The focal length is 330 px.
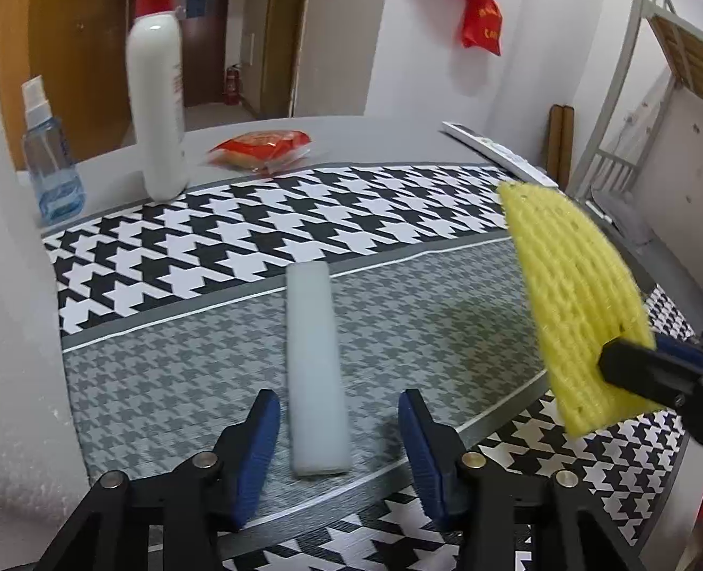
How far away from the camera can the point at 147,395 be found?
4.58 inches

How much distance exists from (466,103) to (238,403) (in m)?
1.665

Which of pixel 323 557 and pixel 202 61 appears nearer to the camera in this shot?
pixel 323 557

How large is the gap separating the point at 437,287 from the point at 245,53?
345.5 cm

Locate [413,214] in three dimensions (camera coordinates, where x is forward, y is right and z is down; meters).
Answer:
(0.248, 0.049, -0.056)

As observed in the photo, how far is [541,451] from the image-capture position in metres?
0.124

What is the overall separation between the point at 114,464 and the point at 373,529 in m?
0.106

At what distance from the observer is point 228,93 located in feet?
9.301

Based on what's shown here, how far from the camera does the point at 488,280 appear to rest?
0.207m

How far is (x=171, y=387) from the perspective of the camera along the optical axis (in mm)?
121

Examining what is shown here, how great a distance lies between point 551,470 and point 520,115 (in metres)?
2.019

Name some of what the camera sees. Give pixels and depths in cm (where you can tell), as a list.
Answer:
- white foam strip (315, 368): 13.4 cm
- white pump bottle (158, 103): 16.5 cm
- red snack packet (262, 148): 25.1 cm
- blue spray bottle (51, 167)

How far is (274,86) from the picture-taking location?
2231 mm

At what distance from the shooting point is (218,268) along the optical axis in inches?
6.95

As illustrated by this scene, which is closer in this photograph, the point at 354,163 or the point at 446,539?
the point at 446,539

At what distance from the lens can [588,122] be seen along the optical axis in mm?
1597

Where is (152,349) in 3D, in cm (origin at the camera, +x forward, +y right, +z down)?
(13.3, -9.4, 2.9)

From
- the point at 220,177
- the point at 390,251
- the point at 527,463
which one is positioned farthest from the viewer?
the point at 220,177
